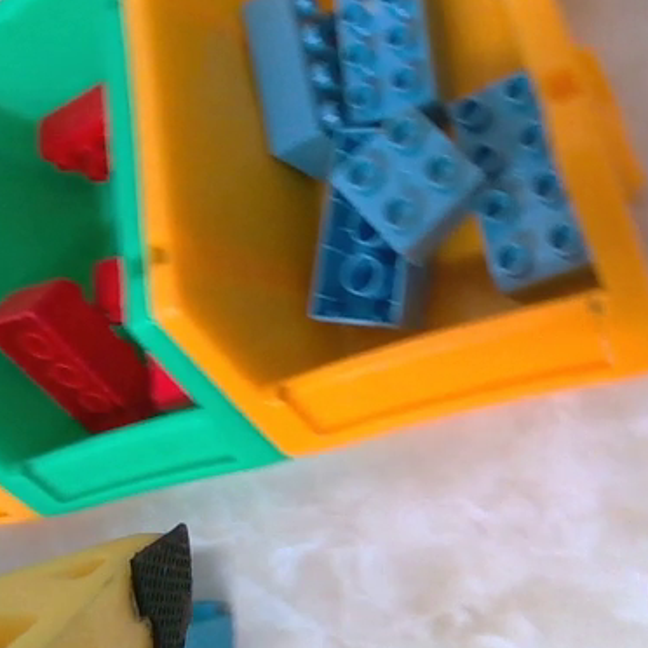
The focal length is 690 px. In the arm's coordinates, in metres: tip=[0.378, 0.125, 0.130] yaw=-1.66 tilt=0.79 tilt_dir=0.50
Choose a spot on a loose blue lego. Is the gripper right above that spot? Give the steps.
Loose blue lego: at (208, 641)
Going straight down, the gripper lands at: (624, 496)
Error right in the image ≈ -0.146 m
Error up in the image ≈ -0.055 m
Image right, in the arm's axes = (cos(yaw), sin(yaw)) = (cos(-1.66), sin(-1.66)) = (-0.089, -0.996)
Image up, in the arm's axes = (-sin(yaw), cos(yaw)) = (0.996, -0.089)
Move = error right · image right + error up · image up = -0.146 · (-0.089, -0.996) + (-0.055) · (0.996, -0.089) = (-0.042, 0.150) m
New position = tip + move = (0.378, 0.125) + (-0.042, 0.150) = (0.336, 0.275) m
Distance to move = √((-0.042)² + 0.150²) = 0.156 m
Lined up (within 0.02 m)? 0.156 ≥ 0.02, so no
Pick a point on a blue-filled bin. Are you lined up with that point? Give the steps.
Blue-filled bin: at (452, 373)
Going straight down, the gripper lands at: (624, 496)
Error right in the image ≈ -0.032 m
Error up in the image ≈ 0.034 m
Image right, in the arm's axes = (cos(yaw), sin(yaw)) = (cos(-1.66), sin(-1.66)) = (-0.089, -0.996)
Image up, in the arm's axes = (-sin(yaw), cos(yaw)) = (0.996, -0.089)
Move = error right · image right + error up · image up = -0.032 · (-0.089, -0.996) + 0.034 · (0.996, -0.089) = (0.037, 0.029) m
New position = tip + move = (0.378, 0.125) + (0.037, 0.029) = (0.415, 0.154) m
Distance to move = √(0.037² + 0.029²) = 0.047 m
Lined up (within 0.02 m)? 0.047 ≥ 0.02, so no
